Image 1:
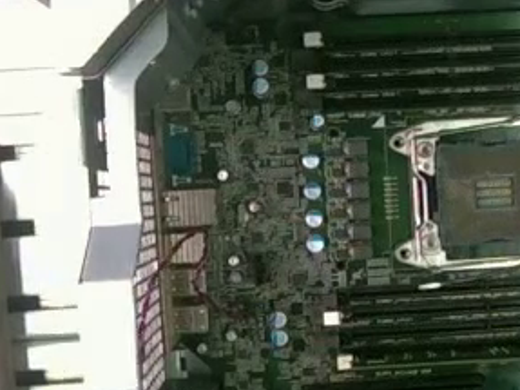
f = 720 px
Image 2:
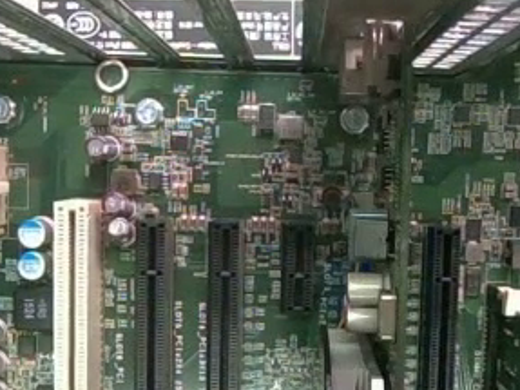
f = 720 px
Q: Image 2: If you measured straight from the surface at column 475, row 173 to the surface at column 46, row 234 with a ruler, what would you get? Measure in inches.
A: approx. 4.8 inches
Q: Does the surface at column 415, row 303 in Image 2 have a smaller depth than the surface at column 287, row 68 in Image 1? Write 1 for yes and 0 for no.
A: 1
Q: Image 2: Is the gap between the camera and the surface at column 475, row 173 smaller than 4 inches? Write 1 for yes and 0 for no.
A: 0
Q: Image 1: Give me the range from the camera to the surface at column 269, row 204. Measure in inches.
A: approx. 14.2 inches
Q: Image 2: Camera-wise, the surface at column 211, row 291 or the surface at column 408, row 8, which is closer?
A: the surface at column 408, row 8
